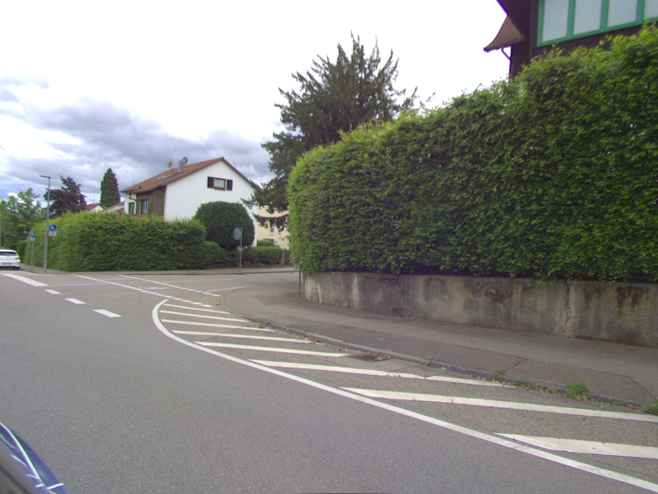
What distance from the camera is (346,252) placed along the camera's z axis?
10961mm

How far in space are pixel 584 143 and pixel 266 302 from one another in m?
10.3

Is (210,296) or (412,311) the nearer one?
(412,311)

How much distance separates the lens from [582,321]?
706 centimetres

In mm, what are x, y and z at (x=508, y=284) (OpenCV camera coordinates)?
(3548, 715, 7929)

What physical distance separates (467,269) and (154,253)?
23777mm

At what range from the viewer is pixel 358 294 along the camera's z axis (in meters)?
10.8

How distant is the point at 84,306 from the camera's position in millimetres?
12214

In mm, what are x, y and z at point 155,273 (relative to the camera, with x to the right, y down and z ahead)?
(-11318, 1680, 27453)

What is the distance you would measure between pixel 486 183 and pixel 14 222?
75.7 m

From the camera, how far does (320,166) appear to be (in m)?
11.8

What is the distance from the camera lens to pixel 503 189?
308 inches

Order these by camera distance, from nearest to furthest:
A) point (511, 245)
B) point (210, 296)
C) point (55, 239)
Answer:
point (511, 245)
point (210, 296)
point (55, 239)

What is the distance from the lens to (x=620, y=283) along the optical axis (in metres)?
6.62

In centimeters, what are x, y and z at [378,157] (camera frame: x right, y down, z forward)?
(118, -206, 974)

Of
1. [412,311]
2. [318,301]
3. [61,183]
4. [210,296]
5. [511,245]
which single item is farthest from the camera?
[61,183]

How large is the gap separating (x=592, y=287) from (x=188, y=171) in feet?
123

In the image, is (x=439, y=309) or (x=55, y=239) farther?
(x=55, y=239)

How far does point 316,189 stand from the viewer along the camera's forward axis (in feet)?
39.2

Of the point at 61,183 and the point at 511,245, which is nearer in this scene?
the point at 511,245

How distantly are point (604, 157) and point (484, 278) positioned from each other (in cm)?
303

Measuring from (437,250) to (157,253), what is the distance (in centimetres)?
2385

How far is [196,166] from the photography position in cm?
4056
